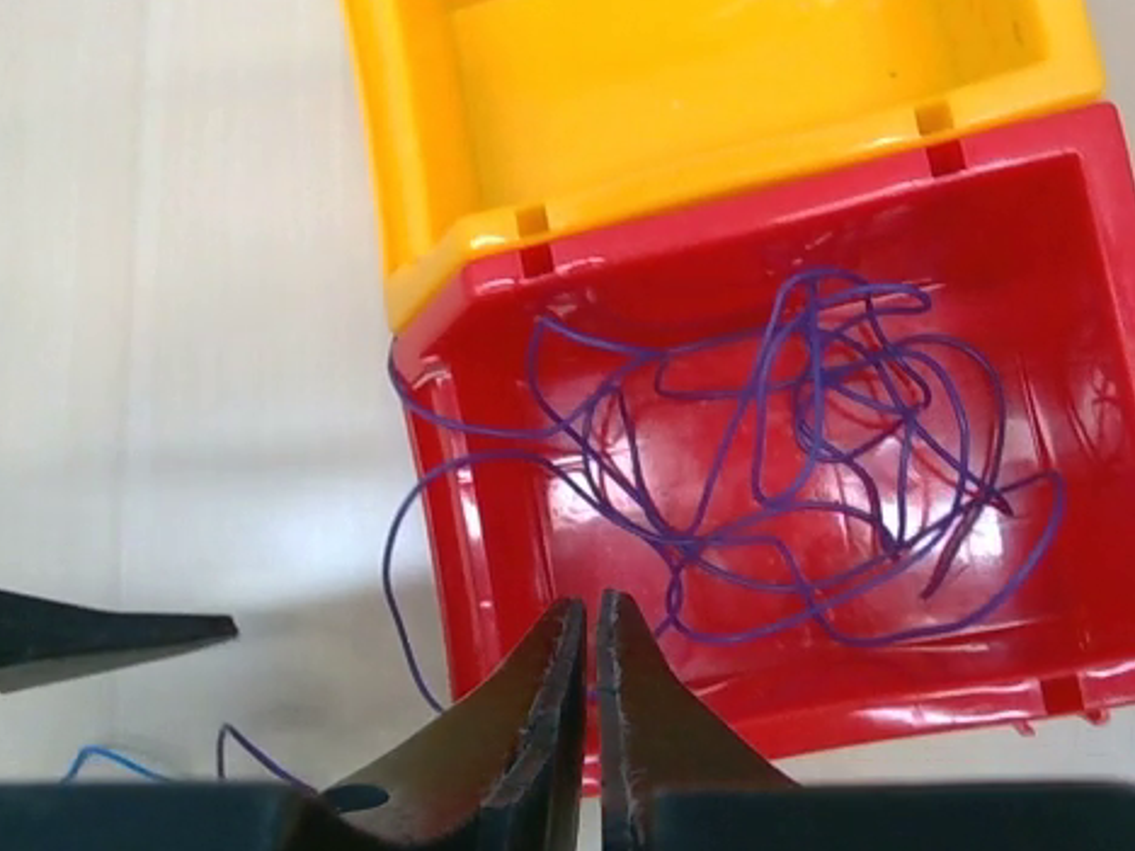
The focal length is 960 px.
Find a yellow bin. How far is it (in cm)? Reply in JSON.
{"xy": [575, 69], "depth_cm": 29.2}
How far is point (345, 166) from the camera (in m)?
0.310
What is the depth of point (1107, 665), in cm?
18.6
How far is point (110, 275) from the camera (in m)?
0.323
